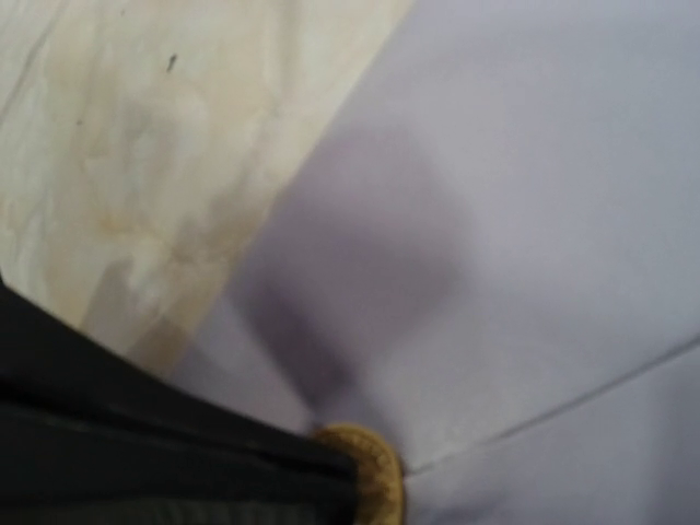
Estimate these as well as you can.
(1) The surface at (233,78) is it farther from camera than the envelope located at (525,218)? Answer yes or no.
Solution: yes
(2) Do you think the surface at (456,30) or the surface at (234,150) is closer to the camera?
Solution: The surface at (456,30) sits closer.
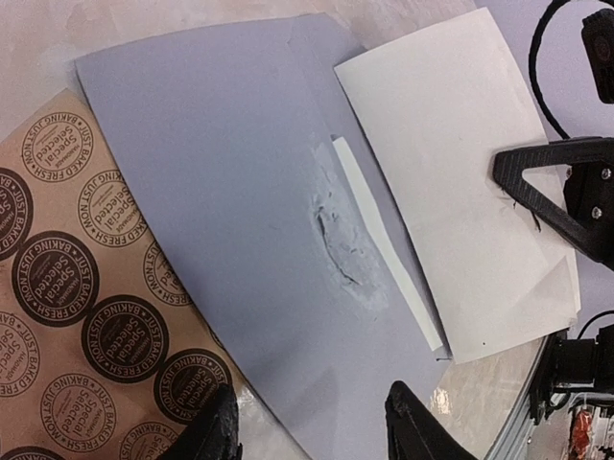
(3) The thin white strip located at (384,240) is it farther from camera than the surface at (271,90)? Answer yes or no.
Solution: yes
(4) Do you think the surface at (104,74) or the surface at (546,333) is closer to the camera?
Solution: The surface at (104,74) sits closer.
